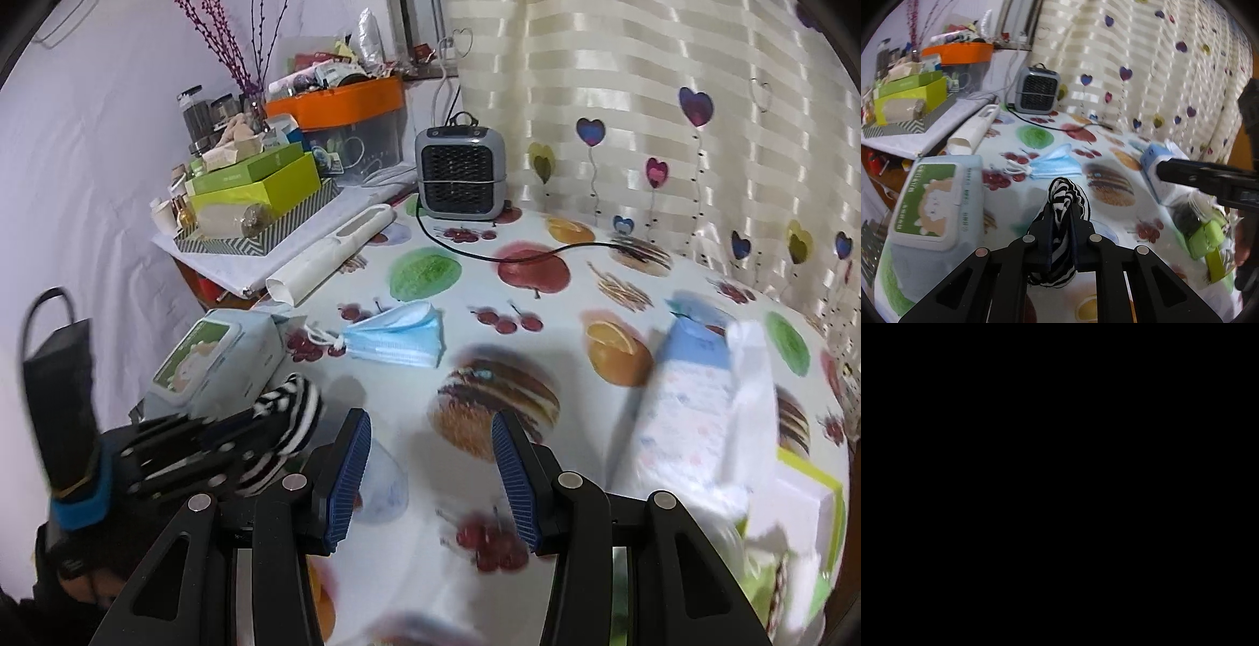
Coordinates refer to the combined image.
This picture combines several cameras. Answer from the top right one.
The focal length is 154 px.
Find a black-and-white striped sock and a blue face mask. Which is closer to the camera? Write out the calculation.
Black-and-white striped sock: at (1064, 198), depth ≈ 11.4 cm
Blue face mask: at (1052, 165), depth ≈ 21.7 cm
Comparison: 11.4 < 21.7
Closer to the camera: black-and-white striped sock
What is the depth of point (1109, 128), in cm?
48.2
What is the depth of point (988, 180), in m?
0.196
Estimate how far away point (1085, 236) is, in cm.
8.0
